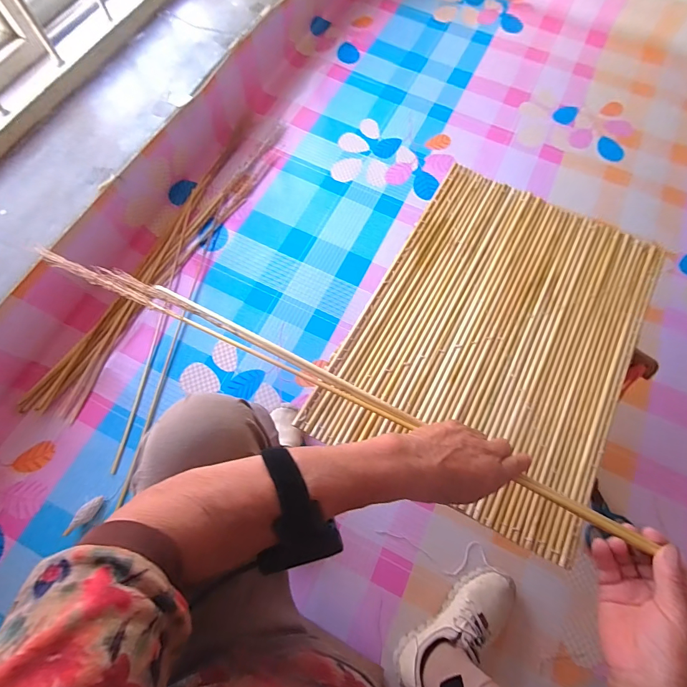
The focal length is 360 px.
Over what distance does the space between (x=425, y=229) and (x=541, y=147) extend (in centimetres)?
66.7

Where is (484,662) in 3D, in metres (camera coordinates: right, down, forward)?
(0.207, 0.470, 0.528)

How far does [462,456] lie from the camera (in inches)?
12.53

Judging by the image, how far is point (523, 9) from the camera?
1.08 meters

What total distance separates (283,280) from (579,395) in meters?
0.60

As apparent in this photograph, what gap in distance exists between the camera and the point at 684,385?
2.434ft

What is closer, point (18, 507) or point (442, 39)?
point (18, 507)

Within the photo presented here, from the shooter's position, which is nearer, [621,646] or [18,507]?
[621,646]

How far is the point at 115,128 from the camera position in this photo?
2.448ft

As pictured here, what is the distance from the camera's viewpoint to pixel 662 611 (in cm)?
29.0

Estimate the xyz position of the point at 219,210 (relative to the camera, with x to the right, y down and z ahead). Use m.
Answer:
(-0.296, -0.316, 0.852)

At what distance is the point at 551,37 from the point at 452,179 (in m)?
0.93

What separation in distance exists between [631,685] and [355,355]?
0.39 m

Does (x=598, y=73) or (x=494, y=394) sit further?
(x=598, y=73)

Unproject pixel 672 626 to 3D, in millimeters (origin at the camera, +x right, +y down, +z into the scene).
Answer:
(255, 220, 278)

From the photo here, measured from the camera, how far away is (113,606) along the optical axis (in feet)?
0.59

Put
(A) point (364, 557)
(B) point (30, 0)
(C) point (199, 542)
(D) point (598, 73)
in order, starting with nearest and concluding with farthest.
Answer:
(C) point (199, 542) → (A) point (364, 557) → (B) point (30, 0) → (D) point (598, 73)

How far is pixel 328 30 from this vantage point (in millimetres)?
1045

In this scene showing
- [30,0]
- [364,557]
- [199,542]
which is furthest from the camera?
[30,0]

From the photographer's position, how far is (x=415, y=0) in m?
1.10

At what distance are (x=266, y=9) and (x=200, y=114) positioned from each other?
32.1 cm

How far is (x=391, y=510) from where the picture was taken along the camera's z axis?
0.67 meters

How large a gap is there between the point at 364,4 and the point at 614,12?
28.39 inches
